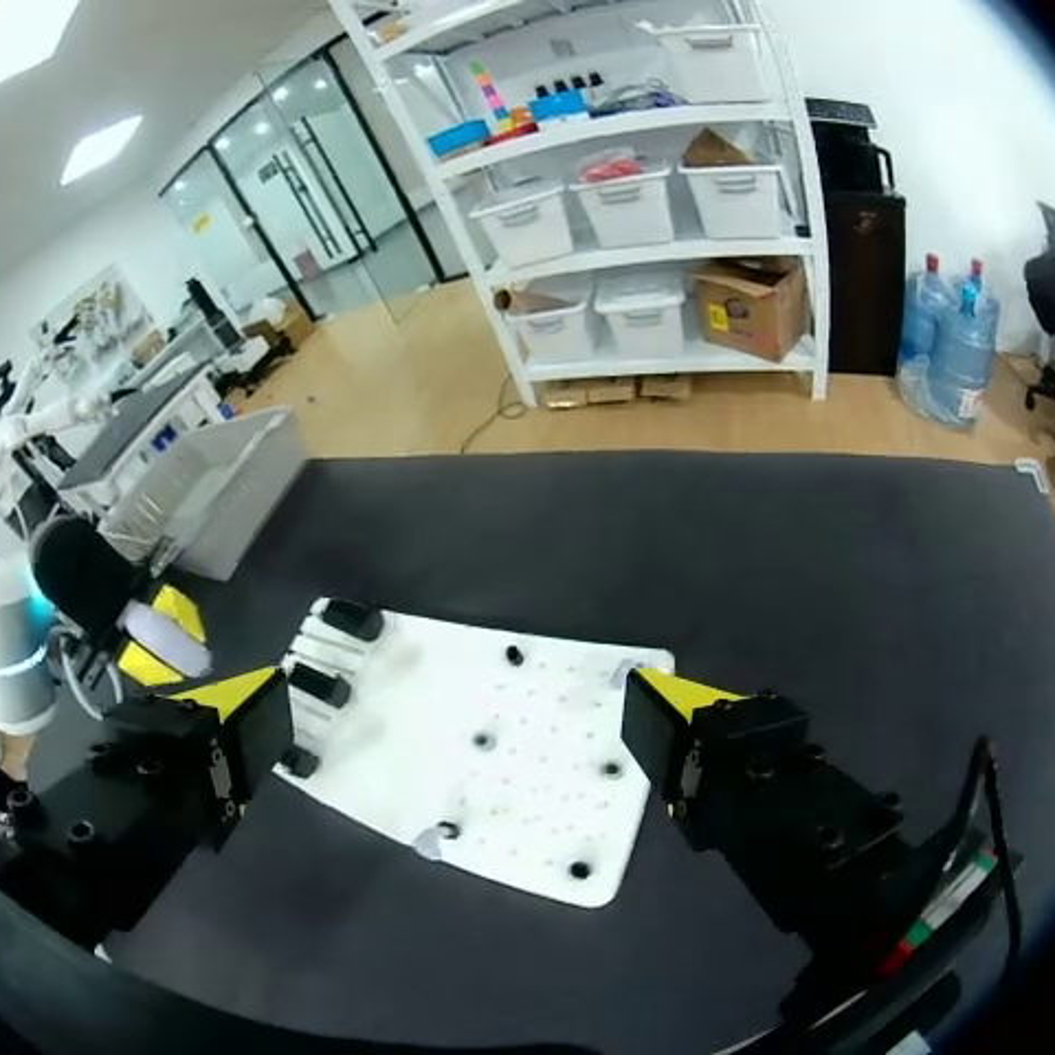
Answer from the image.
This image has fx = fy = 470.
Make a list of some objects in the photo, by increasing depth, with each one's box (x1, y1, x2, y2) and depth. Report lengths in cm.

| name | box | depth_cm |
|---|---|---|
| white perforated board | [277, 611, 673, 908] | 25.0 |
| white plastic crate | [99, 407, 308, 582] | 66.3 |
| white storage bin | [679, 165, 785, 240] | 90.2 |
| white storage bin | [569, 163, 675, 248] | 106.8 |
| white metal shelf | [486, 200, 815, 286] | 107.7 |
| cardboard box | [692, 257, 809, 363] | 112.4 |
| white storage bin | [470, 180, 574, 266] | 120.6 |
| white storage bin | [596, 273, 686, 358] | 131.8 |
| white metal shelf | [525, 316, 815, 382] | 137.4 |
| cardboard box | [640, 374, 692, 400] | 150.9 |
| white storage bin | [512, 279, 598, 363] | 155.1 |
| cardboard box | [587, 378, 637, 404] | 164.9 |
| cardboard box | [538, 380, 587, 409] | 172.3 |

